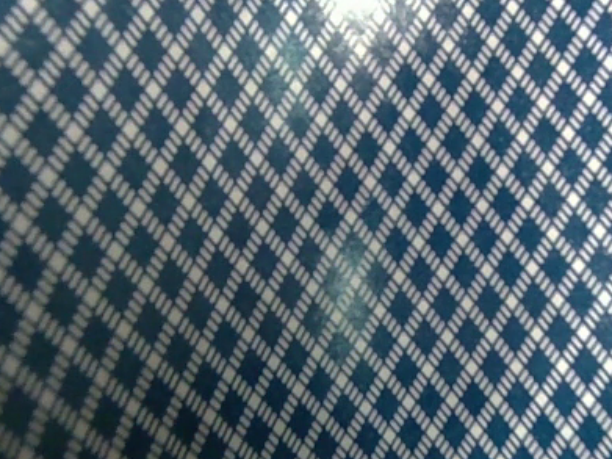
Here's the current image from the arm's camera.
Operator: What is the depth value of the point at (399, 69)? (in inches) No need to be exact.
Robot: 2 inches
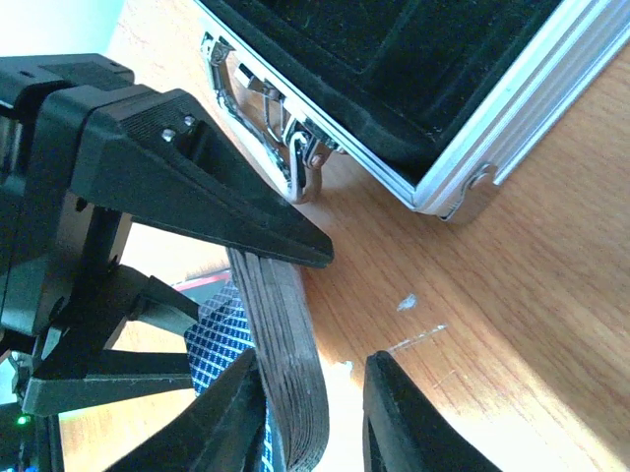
Operator: What is the depth value of the point at (220, 253)? (in inches) No need to be exact.
Robot: 8 inches
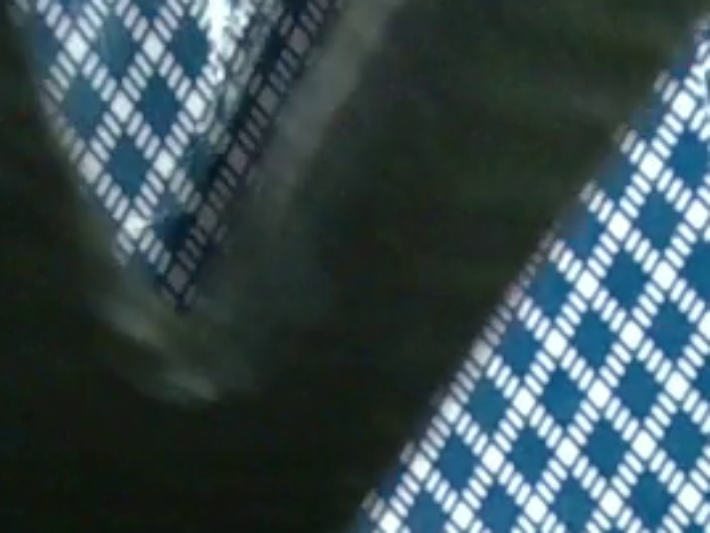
Operator: What is the depth value of the point at (218, 144)? (in inches) No need to be exact.
Robot: 2 inches
